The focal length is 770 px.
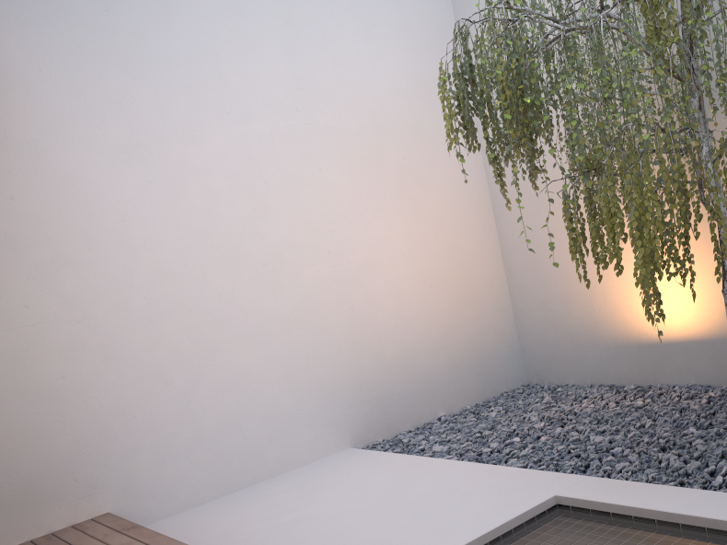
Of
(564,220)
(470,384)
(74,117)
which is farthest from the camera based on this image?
(470,384)

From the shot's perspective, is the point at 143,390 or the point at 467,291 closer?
the point at 143,390

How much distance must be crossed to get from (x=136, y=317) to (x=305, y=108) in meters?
1.56

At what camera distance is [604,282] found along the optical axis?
4.93 metres

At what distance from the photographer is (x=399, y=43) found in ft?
18.1

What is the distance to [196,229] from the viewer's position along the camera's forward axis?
4.78m

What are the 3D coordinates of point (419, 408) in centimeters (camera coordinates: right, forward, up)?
(37, 533, -91)

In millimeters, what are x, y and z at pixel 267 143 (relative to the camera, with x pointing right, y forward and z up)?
(-537, 5018, 749)

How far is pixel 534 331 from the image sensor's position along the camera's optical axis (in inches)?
221

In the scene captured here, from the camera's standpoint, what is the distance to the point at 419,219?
5468 millimetres

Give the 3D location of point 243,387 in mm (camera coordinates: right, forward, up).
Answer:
(-637, 4801, -656)

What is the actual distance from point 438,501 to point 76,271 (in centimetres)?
219

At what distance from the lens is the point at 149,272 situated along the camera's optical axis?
15.2ft

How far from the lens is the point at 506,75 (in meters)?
3.14

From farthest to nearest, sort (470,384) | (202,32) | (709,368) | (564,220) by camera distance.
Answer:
1. (470,384)
2. (202,32)
3. (709,368)
4. (564,220)

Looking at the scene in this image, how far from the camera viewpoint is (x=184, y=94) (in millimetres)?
4827

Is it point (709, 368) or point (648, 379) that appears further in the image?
point (648, 379)

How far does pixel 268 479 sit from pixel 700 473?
2.67 meters

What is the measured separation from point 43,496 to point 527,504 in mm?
2415

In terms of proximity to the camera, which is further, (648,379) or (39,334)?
(648,379)

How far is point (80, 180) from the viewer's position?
454cm

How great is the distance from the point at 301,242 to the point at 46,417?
1.56 meters

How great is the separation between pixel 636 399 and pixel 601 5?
236 cm
